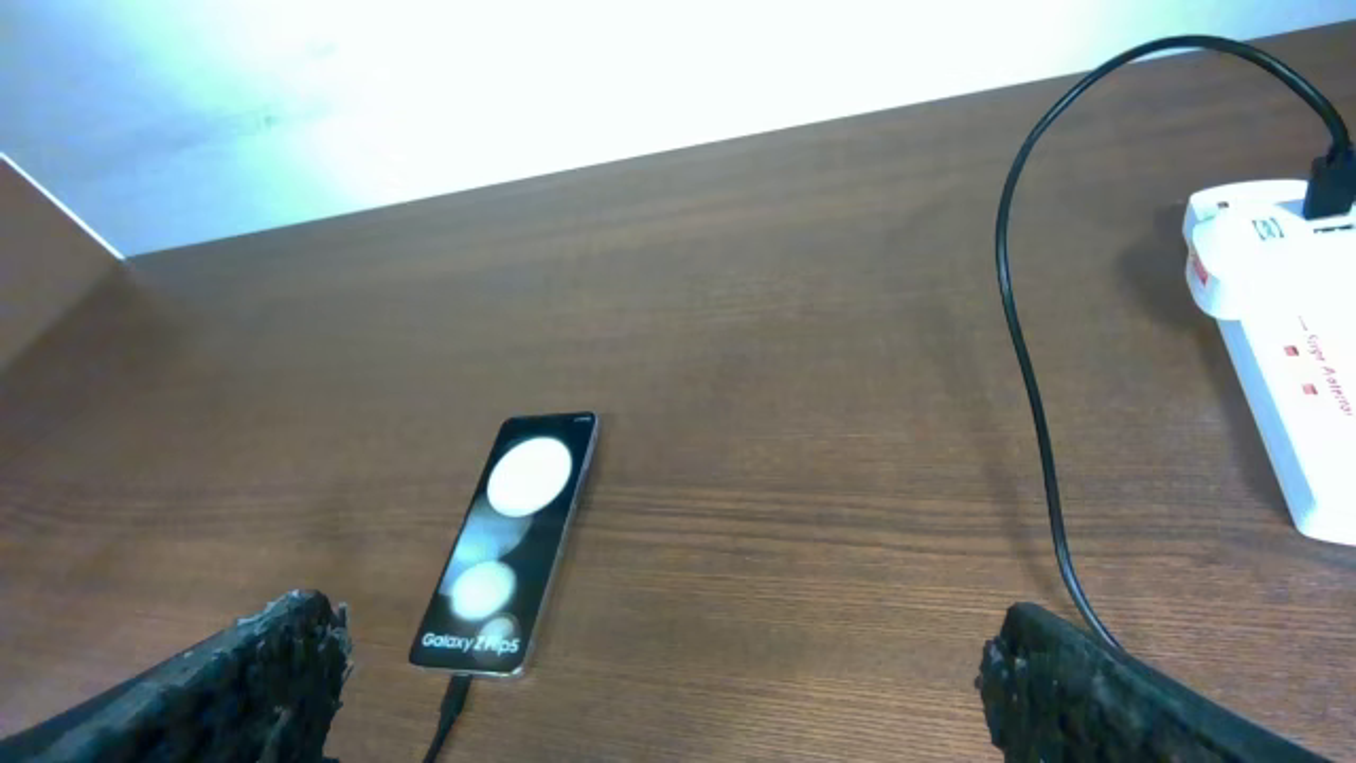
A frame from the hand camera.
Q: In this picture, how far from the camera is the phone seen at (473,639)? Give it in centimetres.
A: Depth: 35.5 cm.
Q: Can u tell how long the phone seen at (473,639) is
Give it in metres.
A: 0.163 m.
